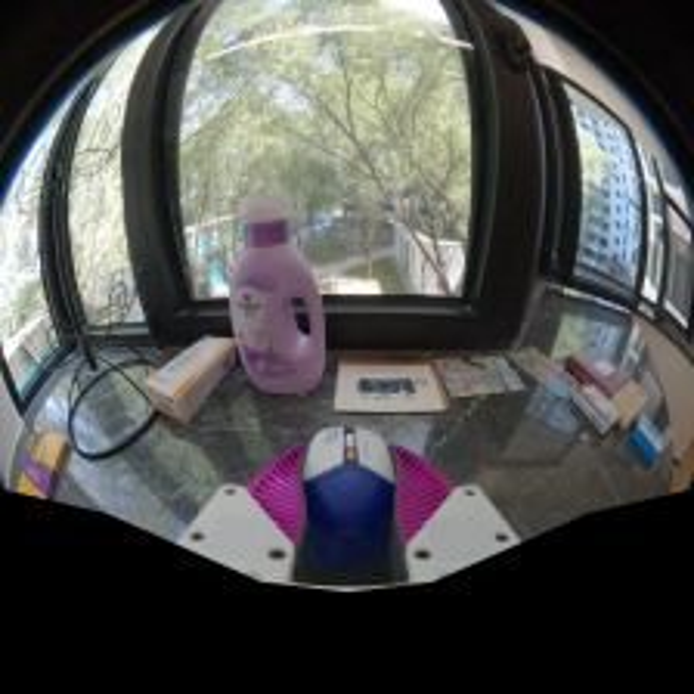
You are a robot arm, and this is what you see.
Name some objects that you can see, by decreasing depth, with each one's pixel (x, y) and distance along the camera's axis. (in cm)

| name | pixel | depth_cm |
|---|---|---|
| patterned paper sheet | [531, 360] | 44.4 |
| patterned paper sheet | [478, 376] | 41.2 |
| white and orange box | [178, 391] | 30.7 |
| purple detergent bottle | [271, 271] | 28.7 |

